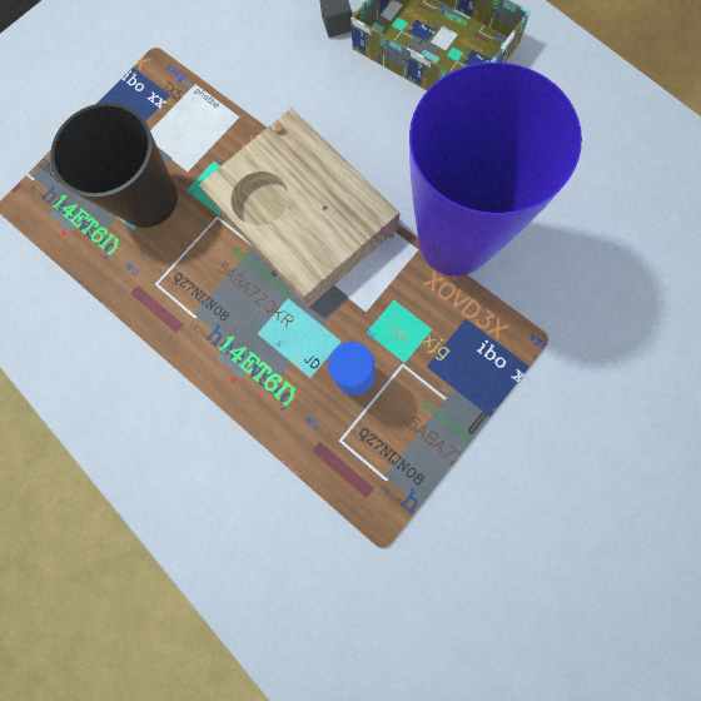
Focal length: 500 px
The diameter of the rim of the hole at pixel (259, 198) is 5 cm.
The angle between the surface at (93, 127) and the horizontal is 81°.
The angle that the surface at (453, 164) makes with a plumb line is 8°.
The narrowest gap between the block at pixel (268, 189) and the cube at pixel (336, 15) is 10 cm.
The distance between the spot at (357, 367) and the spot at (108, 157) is 29 cm.
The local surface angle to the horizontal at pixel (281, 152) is 0°.
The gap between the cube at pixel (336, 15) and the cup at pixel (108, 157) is 20 cm.
